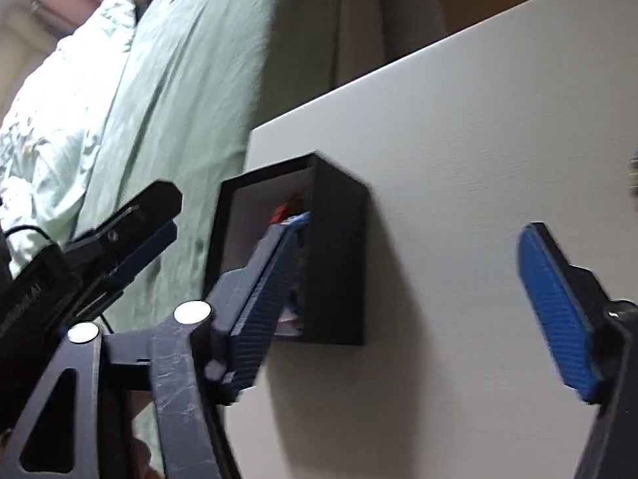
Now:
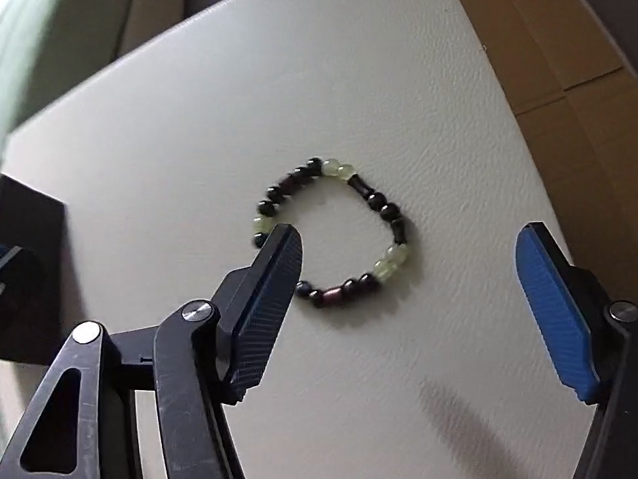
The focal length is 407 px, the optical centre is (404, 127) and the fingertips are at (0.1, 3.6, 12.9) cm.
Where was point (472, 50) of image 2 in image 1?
out of view
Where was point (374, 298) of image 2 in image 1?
out of view
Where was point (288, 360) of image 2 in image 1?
out of view
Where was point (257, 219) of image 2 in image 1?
[634, 173]
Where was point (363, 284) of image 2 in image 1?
out of view
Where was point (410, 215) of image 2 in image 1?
out of view
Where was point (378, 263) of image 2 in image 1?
out of view
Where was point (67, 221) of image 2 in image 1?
[375, 200]
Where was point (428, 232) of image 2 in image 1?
out of view
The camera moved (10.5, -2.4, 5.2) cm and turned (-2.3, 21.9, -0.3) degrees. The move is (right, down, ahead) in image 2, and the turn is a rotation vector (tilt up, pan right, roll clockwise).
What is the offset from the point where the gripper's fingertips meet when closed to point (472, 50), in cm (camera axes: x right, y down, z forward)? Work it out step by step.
In image 1: out of view, so can't triangulate
Estimated depth ≈ 17.8 cm
Right of the camera = (x - centre x) · depth / focal length = (472 - 404) · 17.8 / 407 = 3.0 cm
Down from the camera = (y - centre y) · depth / focal length = (50 - 127) · 17.8 / 407 = -3.4 cm
Offset = (right, down, depth) - fingertips = (3.0, -3.4, 17.8) - (0.1, 3.6, 12.9) = (2.9, -7.0, 4.9) cm
Between the fingers? no
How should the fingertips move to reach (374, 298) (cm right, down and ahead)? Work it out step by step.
In image 1: out of view, so can't triangulate
Estimated depth ≈ 14.4 cm
Right of the camera ≈ -1.1 cm
Down from the camera ≈ 6.5 cm
Offset = (right, down, depth) - fingertips = (-1.1, 6.5, 14.4) - (0.1, 3.6, 12.9) = (-1.2, 2.9, 1.5) cm
Between the fingers? no
